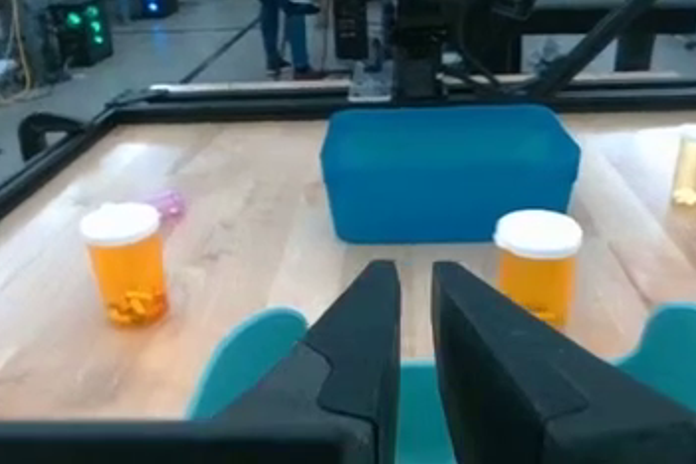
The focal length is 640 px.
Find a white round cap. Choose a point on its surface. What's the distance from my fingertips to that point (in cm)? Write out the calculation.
Where the fingertips would meet: pixel (417, 292), depth ≈ 11.0 cm
White round cap: pixel (536, 232), depth ≈ 34.2 cm
Forward = object depth - fingertip depth = 34.2 - 11.0 = 23.2 cm
Right of the fingertips ≈ 8.5 cm
Down from the fingertips ≈ 0.9 cm
Total distance = sqrt(forward^2 + right^2 + down^2) = sqrt(23.2^2 + 8.5^2 + 0.9^2) = 24.7 cm
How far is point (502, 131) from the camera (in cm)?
52.9
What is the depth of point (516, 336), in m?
0.077
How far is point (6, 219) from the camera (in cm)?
54.4
